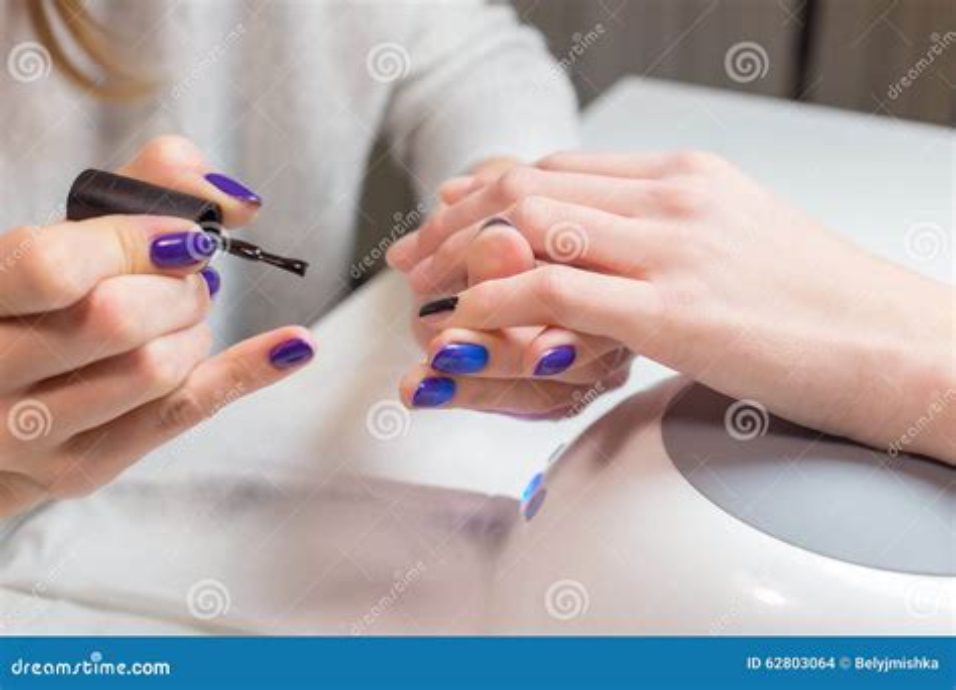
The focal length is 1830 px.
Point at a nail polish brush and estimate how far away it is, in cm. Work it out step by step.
Pixel: (162, 204)
Edge pixels: (73, 182), (307, 263)
Size in pixels = √((307 − 73)² + (263 − 182)²) = 248 px
Real size ≈ 5.6 cm
Depth = focal length × real size / size in pixels = 1830 × 5.6 / 248 = 41.3 cm
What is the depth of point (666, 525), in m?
0.387
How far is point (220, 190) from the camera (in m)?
0.437
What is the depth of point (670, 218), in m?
0.429
